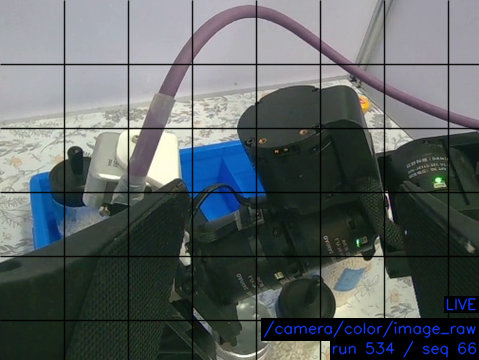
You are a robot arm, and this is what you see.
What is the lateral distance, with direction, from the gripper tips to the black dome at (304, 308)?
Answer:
Right by 0.7 cm
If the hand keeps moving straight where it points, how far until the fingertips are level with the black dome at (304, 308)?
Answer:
5.4 cm
